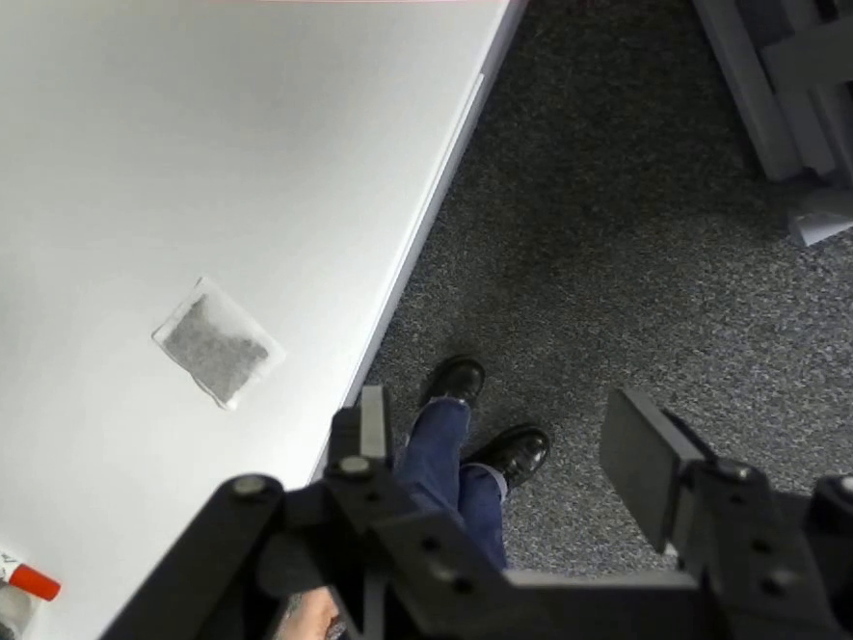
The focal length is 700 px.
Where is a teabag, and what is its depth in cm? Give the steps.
Pixel: (217, 349)
Edges: (179, 306), (257, 383)
Apparent span = √((257 − 179)² + (383 − 306)²) = 110 px
True span ≈ 7.6 cm
Depth = focal length × true span ÷ apparent span = 700 × 7.6 ÷ 110 = 48.4 cm
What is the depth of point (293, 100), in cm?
43.6
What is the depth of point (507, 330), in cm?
144.1
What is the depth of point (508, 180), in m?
1.36
